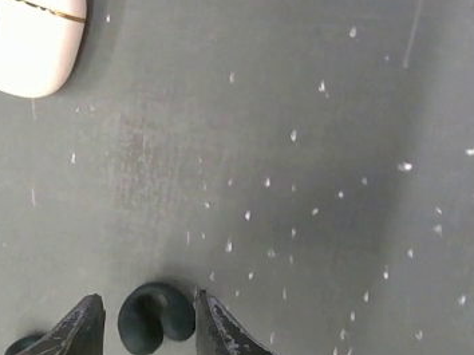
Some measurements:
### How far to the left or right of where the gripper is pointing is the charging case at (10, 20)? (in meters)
left: 0.043

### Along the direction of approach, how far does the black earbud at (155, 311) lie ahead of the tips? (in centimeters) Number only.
1.2

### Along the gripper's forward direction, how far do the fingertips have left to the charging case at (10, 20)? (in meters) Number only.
0.072

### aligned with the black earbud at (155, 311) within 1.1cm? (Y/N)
N

